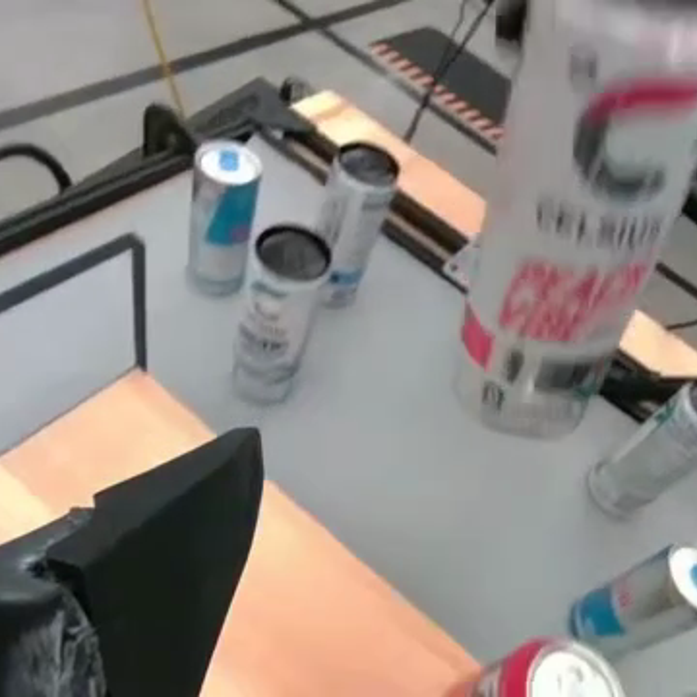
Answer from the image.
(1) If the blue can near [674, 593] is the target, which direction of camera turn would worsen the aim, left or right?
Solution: left
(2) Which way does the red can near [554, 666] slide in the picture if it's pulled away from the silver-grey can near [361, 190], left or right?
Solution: right
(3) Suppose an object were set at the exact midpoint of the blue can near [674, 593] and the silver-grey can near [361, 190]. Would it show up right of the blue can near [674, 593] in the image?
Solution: no
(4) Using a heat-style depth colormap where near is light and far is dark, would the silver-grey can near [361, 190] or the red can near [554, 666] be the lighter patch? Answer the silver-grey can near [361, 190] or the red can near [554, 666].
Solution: the red can
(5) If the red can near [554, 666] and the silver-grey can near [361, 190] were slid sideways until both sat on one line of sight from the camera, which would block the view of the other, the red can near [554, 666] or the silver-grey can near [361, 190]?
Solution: the red can
